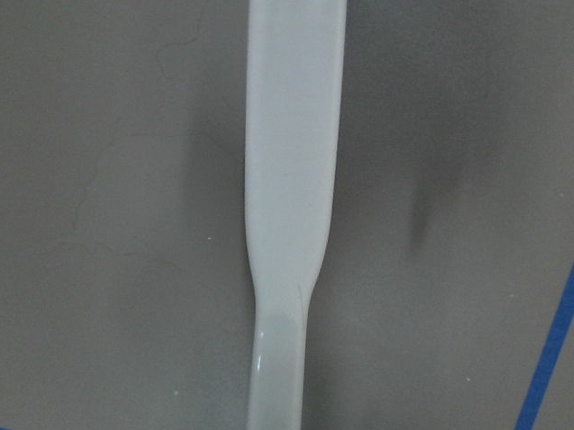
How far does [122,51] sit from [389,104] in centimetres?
14.1

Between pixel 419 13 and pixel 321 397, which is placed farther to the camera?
pixel 321 397

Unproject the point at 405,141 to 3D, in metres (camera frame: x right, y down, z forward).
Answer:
(0.062, -0.039, 0.220)

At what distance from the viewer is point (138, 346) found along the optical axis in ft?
0.842

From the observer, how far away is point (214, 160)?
0.229 metres

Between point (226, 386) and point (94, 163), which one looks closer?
point (94, 163)

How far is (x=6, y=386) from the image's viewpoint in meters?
0.269

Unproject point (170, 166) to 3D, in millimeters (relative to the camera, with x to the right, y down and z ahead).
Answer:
(-64, -27, 231)

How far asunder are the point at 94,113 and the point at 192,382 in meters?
0.168

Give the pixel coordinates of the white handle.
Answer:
(293, 225)

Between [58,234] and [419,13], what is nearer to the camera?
[419,13]

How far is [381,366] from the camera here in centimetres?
24.8

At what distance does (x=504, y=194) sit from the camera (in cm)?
22.2

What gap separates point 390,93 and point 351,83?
2.1 centimetres

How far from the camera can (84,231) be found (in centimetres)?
24.2

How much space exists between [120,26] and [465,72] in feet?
0.582

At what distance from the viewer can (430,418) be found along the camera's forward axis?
25.3 centimetres

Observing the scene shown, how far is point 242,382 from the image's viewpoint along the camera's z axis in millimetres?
257
